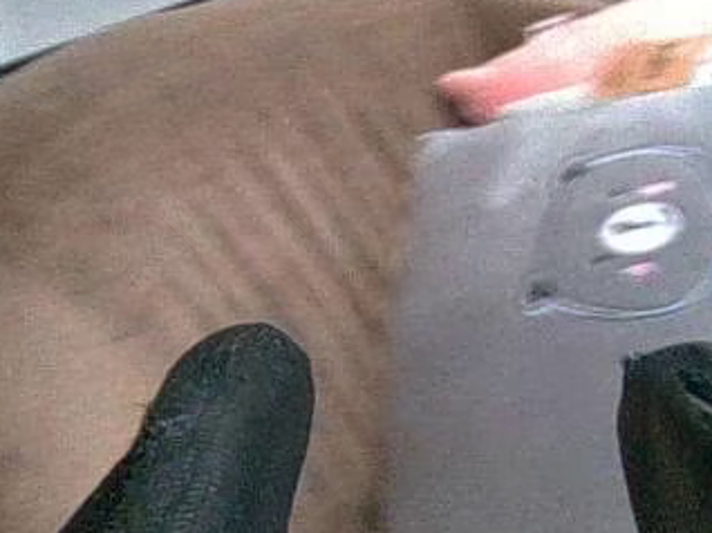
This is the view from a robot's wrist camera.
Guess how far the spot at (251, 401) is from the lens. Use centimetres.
Roughly 7.8 centimetres from the viewpoint.
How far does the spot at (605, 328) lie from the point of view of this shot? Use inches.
I'd say 14.6 inches.
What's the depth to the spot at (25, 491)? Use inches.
Somewhere near 14.1 inches.
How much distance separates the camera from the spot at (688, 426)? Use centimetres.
It's 7.9 centimetres away.
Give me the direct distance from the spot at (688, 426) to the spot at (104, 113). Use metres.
I get 0.527 metres.
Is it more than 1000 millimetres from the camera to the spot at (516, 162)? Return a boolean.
false
